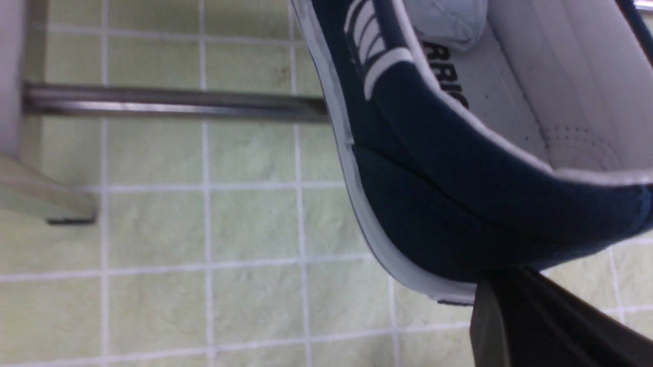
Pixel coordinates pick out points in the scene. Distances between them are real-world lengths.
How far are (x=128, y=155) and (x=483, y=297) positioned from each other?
189 mm

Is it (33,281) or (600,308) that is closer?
(33,281)

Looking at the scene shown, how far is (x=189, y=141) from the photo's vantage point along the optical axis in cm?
23.9

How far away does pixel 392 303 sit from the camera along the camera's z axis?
25.0 cm

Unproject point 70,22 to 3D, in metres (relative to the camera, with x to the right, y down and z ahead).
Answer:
(-0.130, -0.084, 0.233)

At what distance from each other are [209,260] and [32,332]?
0.084 m

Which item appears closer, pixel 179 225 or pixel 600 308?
pixel 179 225

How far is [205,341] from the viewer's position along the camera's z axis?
0.228m

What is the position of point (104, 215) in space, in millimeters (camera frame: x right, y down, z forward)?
(-109, 13, 226)

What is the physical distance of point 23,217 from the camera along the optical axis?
21.7 cm

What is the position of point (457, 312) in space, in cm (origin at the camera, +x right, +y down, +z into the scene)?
(7.1, 6.9, 25.8)

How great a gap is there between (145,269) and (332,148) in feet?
0.376

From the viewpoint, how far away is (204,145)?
24.0 cm

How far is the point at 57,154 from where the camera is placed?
22.4cm

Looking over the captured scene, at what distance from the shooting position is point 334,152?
255 millimetres

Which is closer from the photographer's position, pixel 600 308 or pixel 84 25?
pixel 84 25

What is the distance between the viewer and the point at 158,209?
9.11 inches

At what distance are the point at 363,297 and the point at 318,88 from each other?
0.118 m

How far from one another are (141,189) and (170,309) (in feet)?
0.200

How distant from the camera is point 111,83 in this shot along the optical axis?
0.234 m
